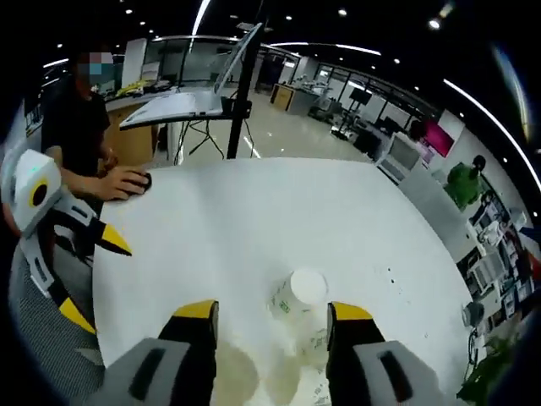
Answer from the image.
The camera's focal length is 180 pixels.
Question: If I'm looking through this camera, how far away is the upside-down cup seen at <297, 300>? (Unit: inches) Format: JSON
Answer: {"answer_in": 7.6}

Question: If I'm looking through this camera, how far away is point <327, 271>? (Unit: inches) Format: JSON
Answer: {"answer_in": 12.9}

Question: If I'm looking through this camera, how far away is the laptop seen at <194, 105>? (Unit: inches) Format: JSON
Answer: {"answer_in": 15.0}

